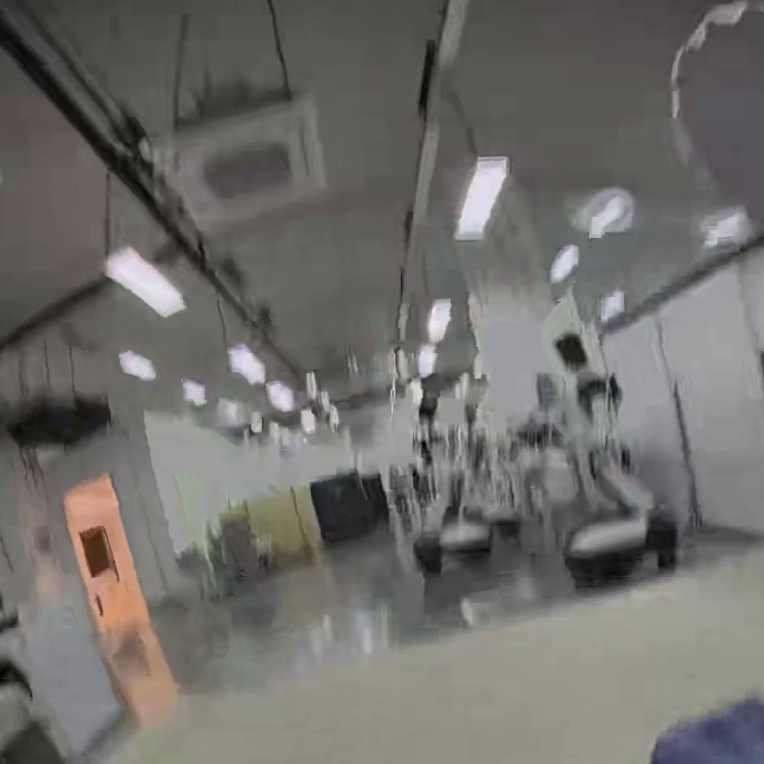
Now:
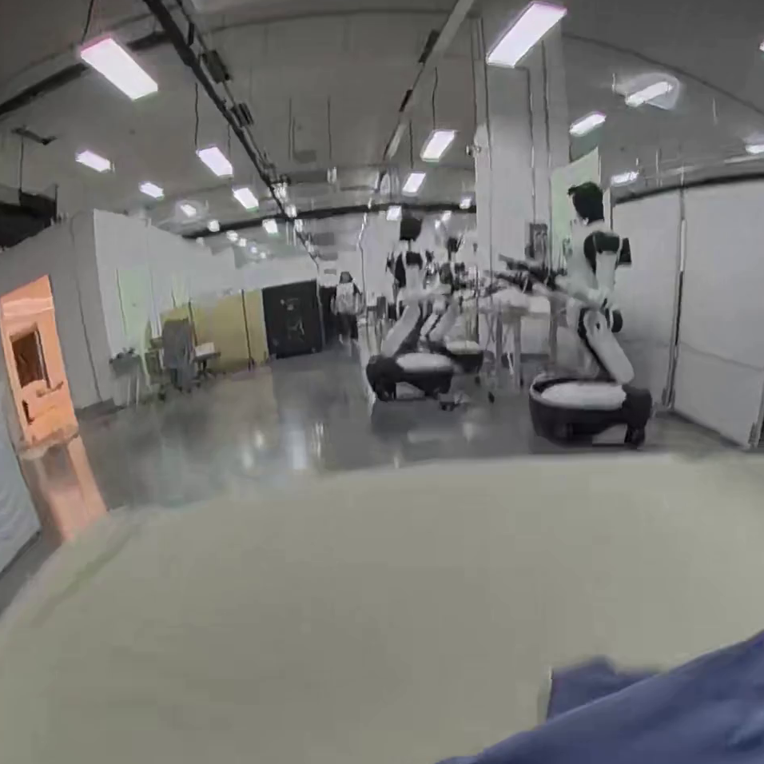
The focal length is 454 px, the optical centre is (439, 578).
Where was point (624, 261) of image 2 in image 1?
[616, 394]
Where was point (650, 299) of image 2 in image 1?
[654, 419]
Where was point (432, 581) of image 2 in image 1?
[450, 731]
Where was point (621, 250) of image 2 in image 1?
[609, 385]
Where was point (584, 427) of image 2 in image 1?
[618, 561]
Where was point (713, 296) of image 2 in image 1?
[707, 400]
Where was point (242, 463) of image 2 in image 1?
[312, 651]
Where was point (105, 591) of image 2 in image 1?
[185, 759]
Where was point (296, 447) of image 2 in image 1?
[364, 632]
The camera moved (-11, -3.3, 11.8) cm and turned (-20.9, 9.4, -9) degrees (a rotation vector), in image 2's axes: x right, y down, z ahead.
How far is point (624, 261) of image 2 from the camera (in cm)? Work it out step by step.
In image 1: (616, 394)
Lens distortion: too large to triangulate
Estimated depth ≈ 197.7 cm
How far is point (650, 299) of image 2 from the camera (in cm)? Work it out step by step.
In image 1: (654, 419)
Lens distortion: too large to triangulate
Estimated depth ≈ 295.2 cm
